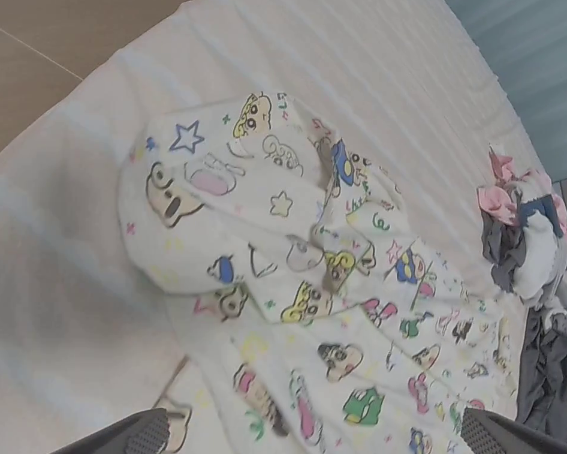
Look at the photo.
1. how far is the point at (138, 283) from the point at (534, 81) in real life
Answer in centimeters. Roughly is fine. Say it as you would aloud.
One hundred sixty-six centimetres
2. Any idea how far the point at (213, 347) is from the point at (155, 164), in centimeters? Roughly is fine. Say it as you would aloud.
Twelve centimetres
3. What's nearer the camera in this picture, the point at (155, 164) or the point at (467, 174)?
The point at (155, 164)
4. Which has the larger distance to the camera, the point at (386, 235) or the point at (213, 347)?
The point at (386, 235)
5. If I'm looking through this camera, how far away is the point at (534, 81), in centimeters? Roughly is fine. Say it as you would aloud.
One hundred eight centimetres
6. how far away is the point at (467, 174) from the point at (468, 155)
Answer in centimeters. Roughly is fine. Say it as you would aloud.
Five centimetres
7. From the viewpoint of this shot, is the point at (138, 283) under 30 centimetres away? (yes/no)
Yes
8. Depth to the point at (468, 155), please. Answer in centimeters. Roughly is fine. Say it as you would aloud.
Fifty-five centimetres
